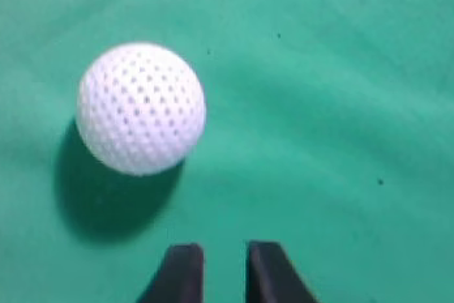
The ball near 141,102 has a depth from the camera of 7 in.
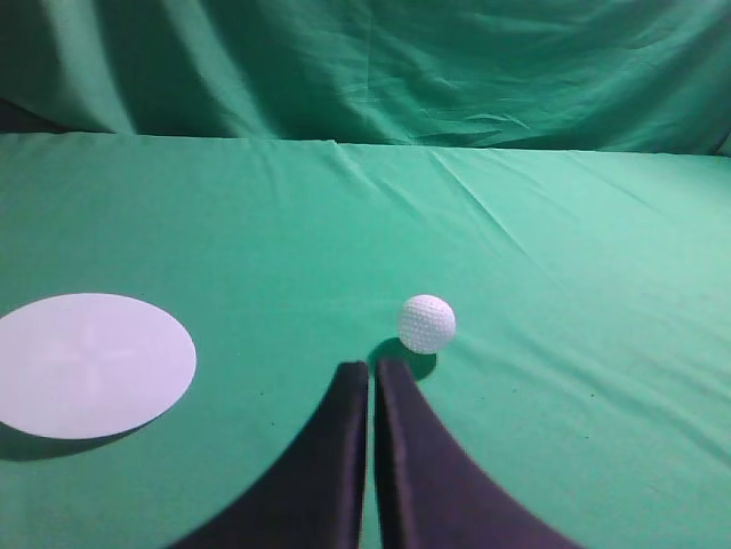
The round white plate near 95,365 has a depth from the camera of 13 in.
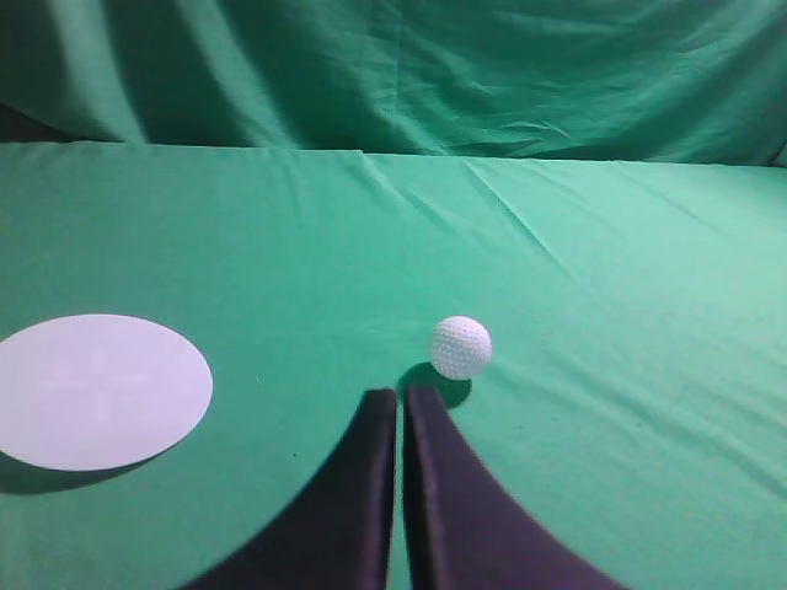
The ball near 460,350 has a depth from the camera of 14 in.
